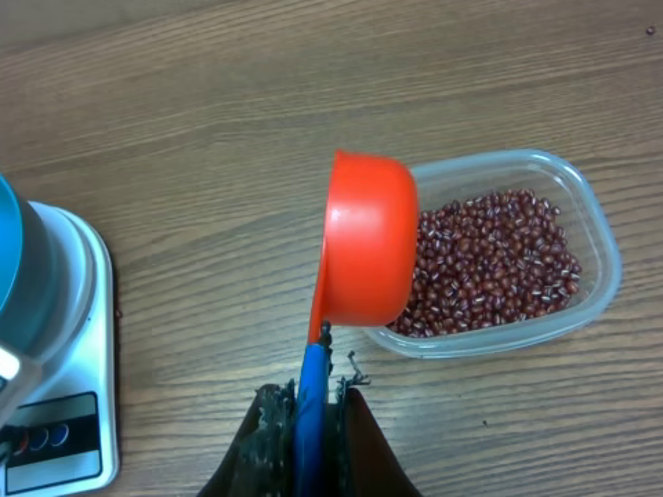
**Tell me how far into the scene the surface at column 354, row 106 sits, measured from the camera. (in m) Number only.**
0.400

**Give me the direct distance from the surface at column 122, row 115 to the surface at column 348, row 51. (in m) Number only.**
0.223

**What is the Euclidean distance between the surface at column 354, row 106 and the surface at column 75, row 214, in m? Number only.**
0.253

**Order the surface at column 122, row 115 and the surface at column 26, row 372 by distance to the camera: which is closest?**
surface at column 26, row 372

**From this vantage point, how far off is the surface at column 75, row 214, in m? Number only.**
0.361

